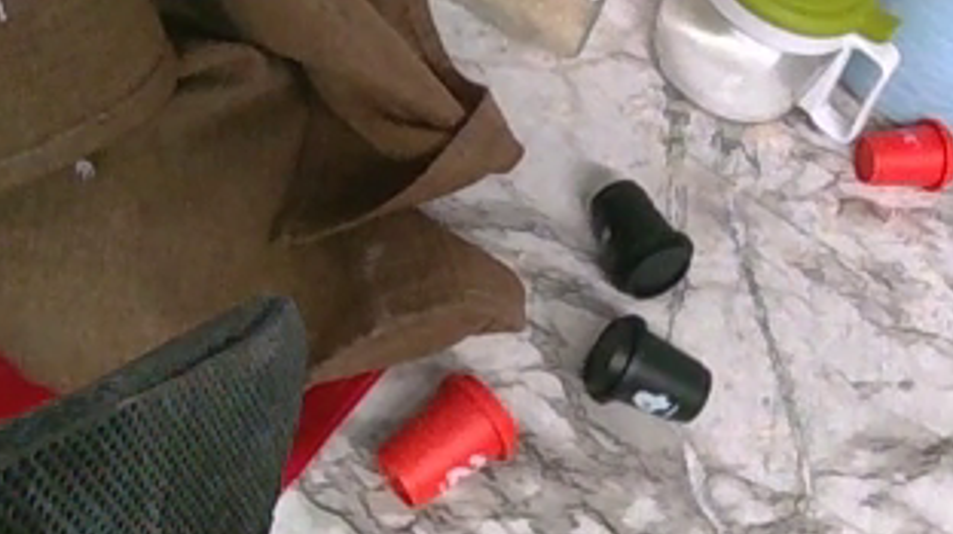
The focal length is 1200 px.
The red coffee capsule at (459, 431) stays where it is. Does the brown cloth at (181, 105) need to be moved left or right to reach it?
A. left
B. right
B.
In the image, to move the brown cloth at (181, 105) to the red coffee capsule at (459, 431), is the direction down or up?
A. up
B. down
B.
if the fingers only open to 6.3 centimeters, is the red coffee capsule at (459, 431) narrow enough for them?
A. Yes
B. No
A.
